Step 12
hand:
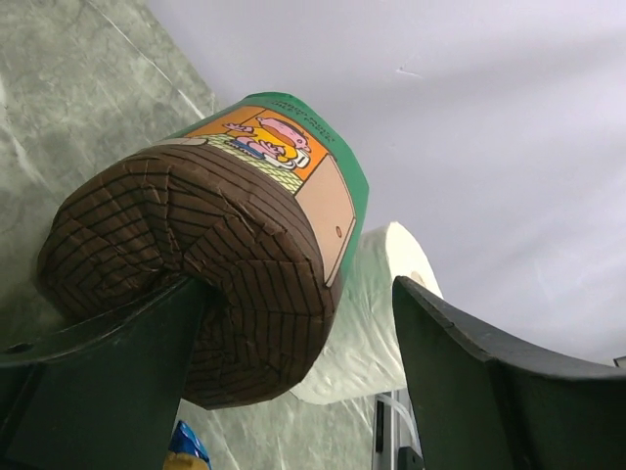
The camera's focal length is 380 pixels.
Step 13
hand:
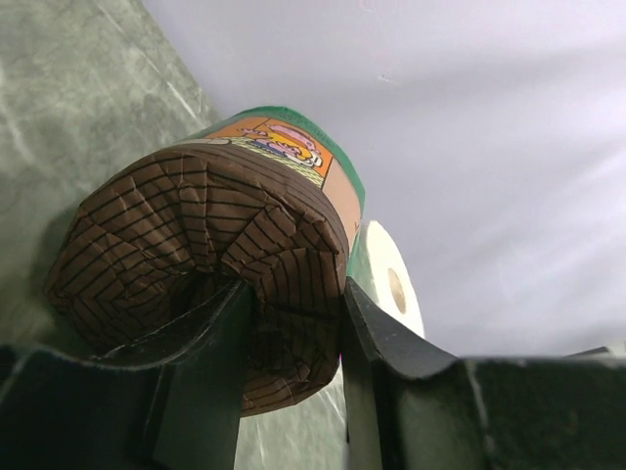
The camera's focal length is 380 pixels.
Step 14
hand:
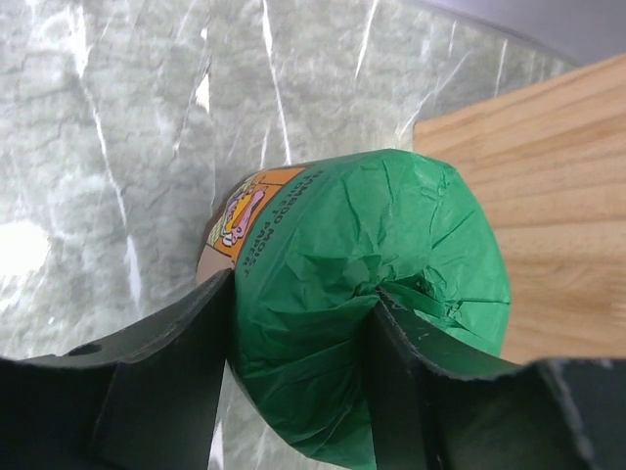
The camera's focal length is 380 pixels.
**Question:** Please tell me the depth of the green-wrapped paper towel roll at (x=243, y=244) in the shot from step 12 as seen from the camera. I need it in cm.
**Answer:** 11

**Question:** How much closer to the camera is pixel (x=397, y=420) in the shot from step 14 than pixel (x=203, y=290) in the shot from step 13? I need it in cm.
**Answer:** 6

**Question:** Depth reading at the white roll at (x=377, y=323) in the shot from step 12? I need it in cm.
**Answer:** 22

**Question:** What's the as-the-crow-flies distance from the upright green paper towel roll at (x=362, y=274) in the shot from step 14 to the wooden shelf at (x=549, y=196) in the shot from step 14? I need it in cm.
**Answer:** 15

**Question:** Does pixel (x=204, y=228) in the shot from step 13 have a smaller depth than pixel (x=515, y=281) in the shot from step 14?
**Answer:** yes

